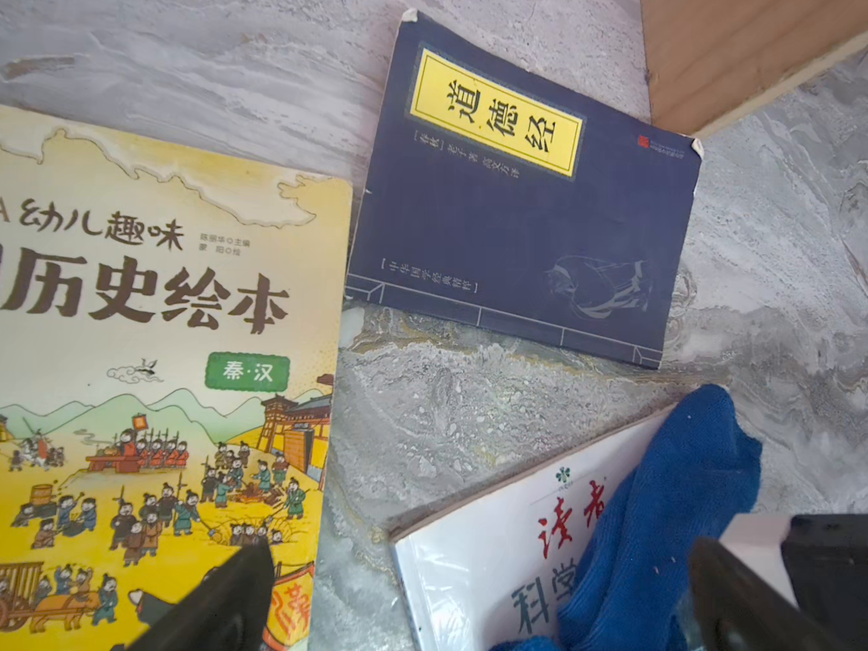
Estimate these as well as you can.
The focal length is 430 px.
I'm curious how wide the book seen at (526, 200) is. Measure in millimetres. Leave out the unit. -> 129
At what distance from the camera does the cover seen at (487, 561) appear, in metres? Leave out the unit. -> 0.214
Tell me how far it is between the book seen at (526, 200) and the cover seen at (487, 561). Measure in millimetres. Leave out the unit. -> 173
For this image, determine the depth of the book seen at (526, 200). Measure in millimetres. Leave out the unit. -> 229
